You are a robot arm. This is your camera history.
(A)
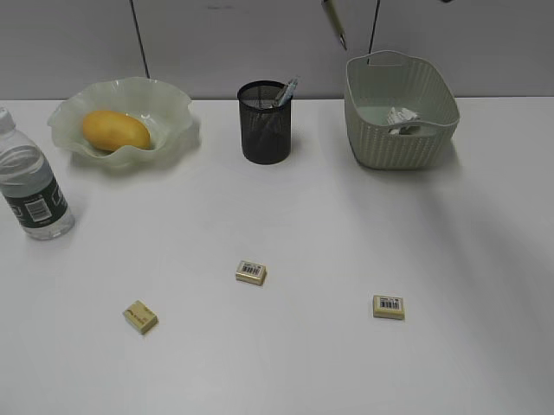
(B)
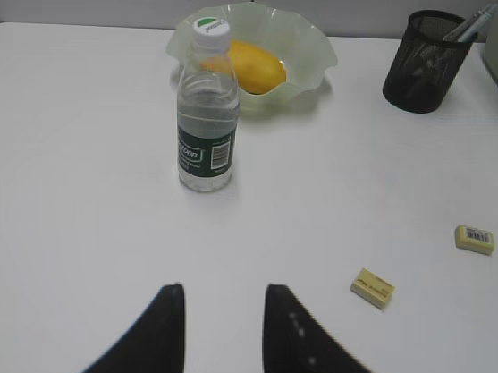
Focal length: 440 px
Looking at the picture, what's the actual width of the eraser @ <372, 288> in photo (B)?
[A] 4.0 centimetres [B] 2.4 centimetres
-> [B] 2.4 centimetres
